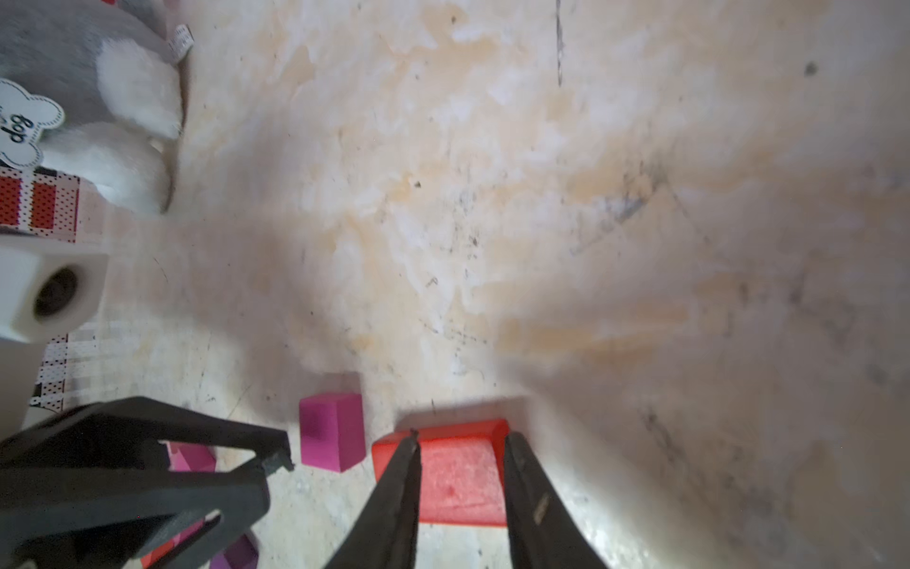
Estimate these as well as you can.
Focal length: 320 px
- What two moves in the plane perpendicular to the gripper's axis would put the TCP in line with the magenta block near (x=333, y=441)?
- 5.9 centimetres to the left, then 4.2 centimetres down
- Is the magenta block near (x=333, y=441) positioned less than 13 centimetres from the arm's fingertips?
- yes
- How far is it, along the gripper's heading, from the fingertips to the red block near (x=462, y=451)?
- 1.4 centimetres
